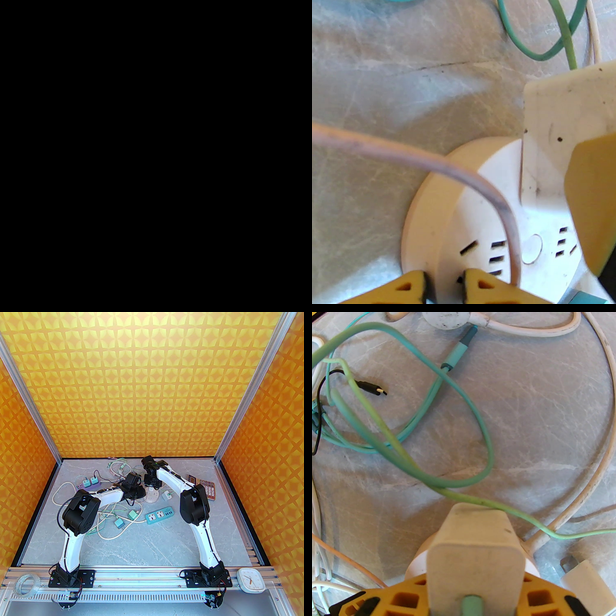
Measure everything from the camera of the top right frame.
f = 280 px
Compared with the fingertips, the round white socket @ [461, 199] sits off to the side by 0.014 m to the right.
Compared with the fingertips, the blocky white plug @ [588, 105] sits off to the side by 0.052 m to the right.
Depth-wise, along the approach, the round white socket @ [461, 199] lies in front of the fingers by 0.009 m.
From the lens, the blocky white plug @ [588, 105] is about 0.074 m away.
